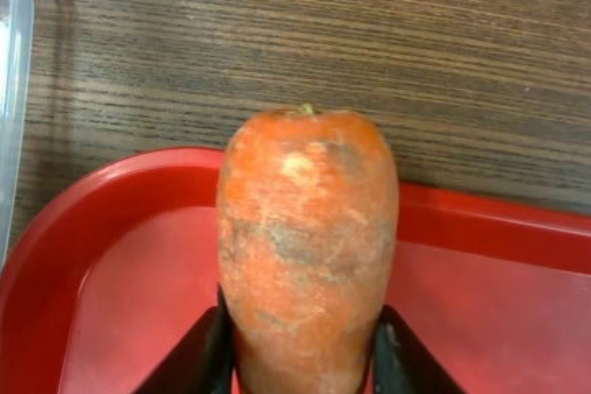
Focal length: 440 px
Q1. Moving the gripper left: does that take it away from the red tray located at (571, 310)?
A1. yes

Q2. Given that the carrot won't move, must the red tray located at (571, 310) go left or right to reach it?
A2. left

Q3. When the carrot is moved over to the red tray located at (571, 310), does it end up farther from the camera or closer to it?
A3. farther

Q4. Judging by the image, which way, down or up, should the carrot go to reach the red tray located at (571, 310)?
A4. down

